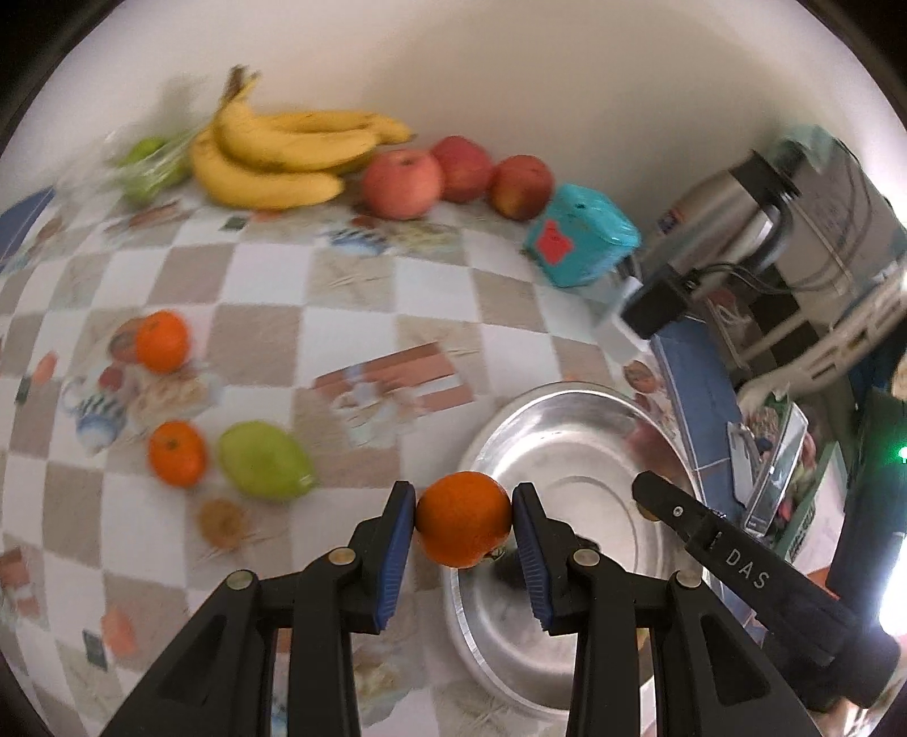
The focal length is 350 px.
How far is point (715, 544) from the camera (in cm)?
9.2
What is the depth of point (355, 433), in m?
0.202
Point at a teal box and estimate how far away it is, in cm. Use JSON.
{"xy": [581, 236], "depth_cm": 28.0}
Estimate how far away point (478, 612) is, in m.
0.177
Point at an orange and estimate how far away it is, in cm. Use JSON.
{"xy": [464, 515], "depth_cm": 11.0}
